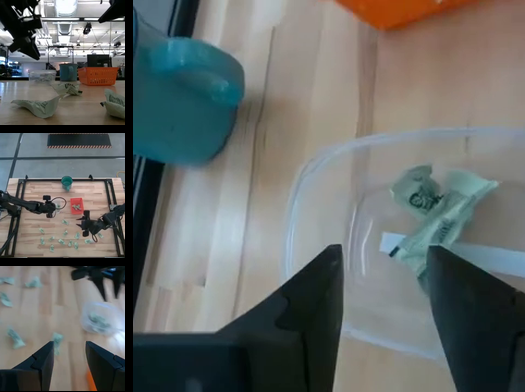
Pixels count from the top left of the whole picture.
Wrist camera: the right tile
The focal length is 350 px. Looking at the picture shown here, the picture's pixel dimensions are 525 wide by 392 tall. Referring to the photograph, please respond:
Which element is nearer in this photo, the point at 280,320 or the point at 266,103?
the point at 280,320

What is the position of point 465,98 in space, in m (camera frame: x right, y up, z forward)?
(0.080, 0.057, 0.201)

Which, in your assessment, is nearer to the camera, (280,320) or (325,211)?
(280,320)

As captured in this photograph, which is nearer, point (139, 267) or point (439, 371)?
point (439, 371)

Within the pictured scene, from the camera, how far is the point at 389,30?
0.797 ft

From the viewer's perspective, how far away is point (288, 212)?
0.26 metres

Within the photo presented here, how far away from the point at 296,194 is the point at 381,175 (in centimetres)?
6.9

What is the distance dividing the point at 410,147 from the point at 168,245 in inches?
9.68

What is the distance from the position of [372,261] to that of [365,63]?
0.455 feet

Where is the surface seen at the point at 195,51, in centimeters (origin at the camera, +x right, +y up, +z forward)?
(-9.1, 9.9, 24.8)

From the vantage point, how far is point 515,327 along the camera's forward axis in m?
0.06

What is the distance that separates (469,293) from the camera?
7.3 cm

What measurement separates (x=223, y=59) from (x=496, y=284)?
247mm

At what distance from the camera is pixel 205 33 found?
1.255 ft

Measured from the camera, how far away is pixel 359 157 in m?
0.23

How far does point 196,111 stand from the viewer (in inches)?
11.13

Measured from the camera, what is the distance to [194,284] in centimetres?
30.4
